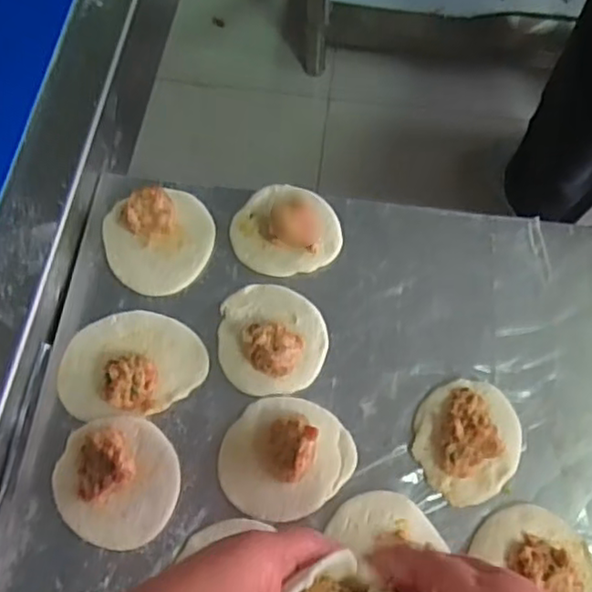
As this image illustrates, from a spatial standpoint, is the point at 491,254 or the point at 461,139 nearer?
the point at 491,254

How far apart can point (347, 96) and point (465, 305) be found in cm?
120.4

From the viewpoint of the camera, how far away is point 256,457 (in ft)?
1.636

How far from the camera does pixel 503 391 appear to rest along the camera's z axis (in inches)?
20.73

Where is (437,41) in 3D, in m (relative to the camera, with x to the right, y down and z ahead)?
(0.346, -0.623, 1.592)

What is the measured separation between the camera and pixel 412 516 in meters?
0.484

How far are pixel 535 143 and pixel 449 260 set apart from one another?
0.761 m

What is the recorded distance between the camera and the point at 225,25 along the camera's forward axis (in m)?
1.774

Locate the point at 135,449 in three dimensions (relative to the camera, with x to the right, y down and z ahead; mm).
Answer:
(-118, 113, 485)

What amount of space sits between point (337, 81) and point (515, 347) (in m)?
1.232

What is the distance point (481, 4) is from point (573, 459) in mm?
1347

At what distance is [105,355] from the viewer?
525 millimetres

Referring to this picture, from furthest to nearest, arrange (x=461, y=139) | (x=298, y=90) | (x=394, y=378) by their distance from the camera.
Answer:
(x=298, y=90)
(x=461, y=139)
(x=394, y=378)

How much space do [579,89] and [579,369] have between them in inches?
27.66

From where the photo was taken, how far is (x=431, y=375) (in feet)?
1.751

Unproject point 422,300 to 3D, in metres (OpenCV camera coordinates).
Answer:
(0.109, 0.004, 0.559)

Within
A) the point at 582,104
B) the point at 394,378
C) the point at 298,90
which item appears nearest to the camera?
the point at 394,378

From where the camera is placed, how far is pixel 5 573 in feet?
1.551

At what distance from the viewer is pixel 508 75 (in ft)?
5.330

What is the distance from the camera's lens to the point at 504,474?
493 millimetres

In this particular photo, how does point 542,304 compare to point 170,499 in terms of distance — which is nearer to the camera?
point 170,499

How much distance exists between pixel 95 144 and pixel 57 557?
0.347 metres

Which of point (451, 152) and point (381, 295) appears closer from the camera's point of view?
point (381, 295)
